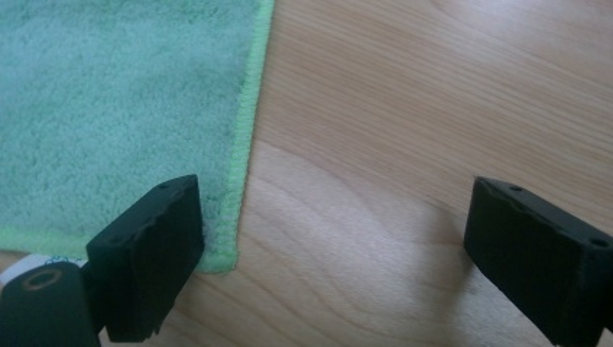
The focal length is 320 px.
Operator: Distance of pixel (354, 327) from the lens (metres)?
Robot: 0.092 metres.
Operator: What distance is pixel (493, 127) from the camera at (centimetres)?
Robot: 11.8 centimetres.
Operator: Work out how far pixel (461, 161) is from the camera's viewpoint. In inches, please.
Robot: 4.4 inches.
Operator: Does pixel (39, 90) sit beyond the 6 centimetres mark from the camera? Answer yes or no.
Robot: Yes.
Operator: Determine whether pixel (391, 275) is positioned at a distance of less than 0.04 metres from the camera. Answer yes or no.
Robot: No.
